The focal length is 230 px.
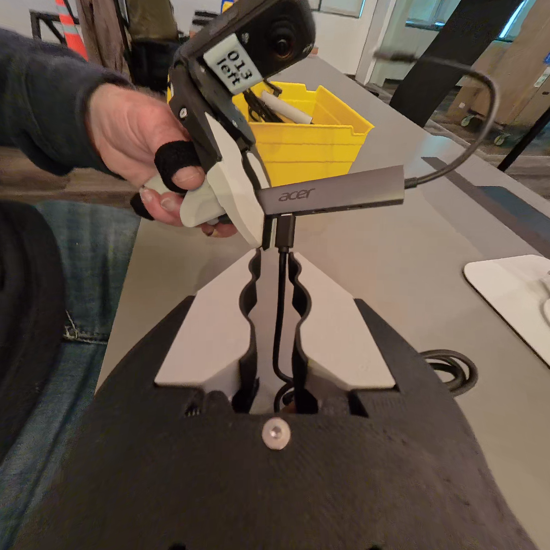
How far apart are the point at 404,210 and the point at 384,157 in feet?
0.686

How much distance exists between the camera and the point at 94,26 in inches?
59.76

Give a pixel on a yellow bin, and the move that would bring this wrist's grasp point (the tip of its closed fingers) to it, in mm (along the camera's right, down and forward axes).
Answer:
(306, 143), offset (44, -170, 171)

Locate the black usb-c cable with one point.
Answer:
(281, 303)

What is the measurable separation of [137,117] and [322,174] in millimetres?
278

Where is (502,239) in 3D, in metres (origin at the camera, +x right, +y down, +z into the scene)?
(0.358, -0.055, 0.364)

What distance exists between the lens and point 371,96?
901 millimetres

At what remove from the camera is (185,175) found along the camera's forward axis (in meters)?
0.152

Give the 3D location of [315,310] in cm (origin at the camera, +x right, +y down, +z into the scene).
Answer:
(1.6, 1.3, 8.8)

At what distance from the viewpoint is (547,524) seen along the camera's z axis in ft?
0.508

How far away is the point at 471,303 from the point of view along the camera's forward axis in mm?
273

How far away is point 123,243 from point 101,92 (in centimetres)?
18.1

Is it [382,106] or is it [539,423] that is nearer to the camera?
[539,423]

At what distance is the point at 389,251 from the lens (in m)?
0.317

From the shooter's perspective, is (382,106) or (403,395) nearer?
(403,395)

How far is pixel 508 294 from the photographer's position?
28.5 cm

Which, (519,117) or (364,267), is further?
(519,117)

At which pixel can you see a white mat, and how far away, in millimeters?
[512,297], 281 millimeters

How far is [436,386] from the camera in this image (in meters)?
0.063

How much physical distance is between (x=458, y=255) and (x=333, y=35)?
541.7 cm
